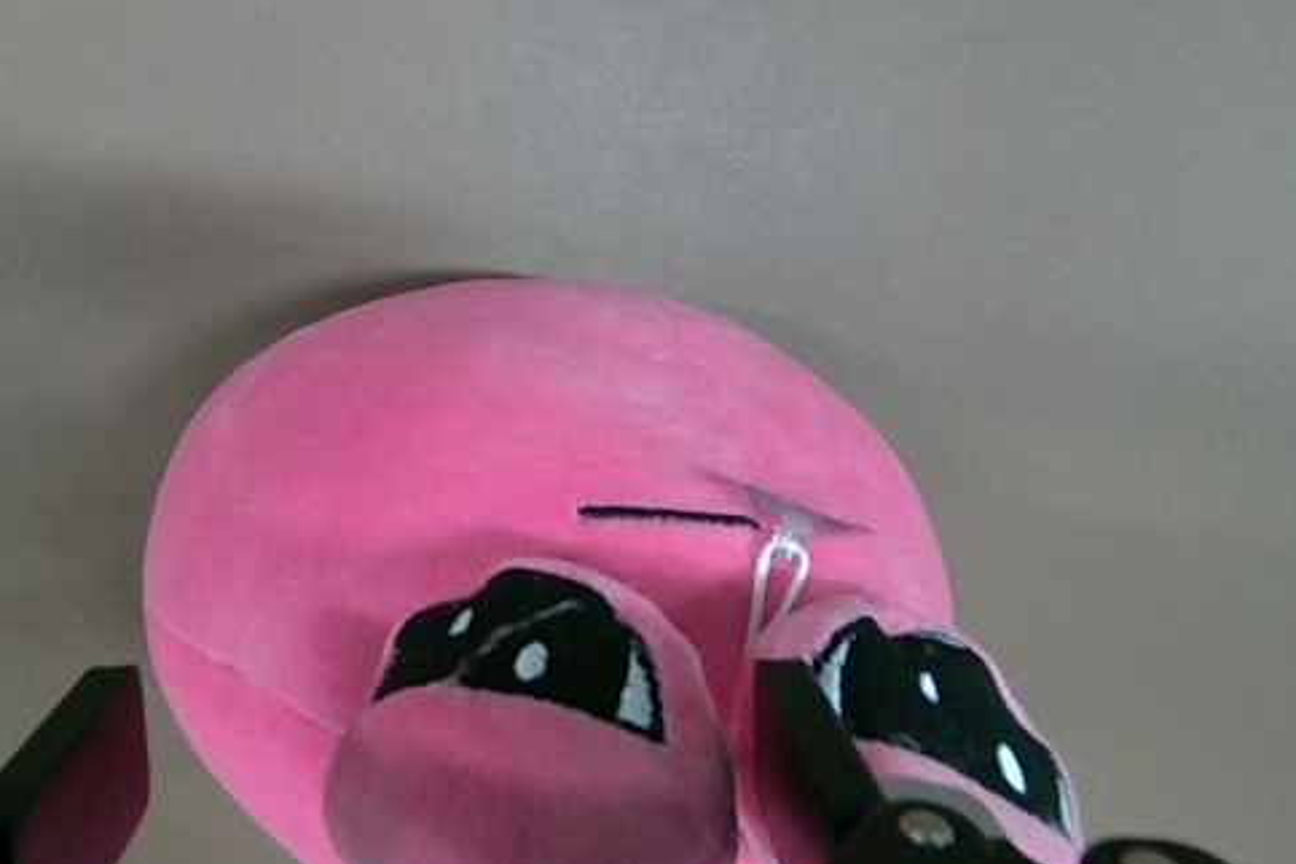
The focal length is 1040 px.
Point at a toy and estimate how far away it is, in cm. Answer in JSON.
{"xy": [487, 540], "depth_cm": 17.8}
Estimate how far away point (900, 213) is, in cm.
31.1
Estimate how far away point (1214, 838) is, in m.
0.356
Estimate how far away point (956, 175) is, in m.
0.311
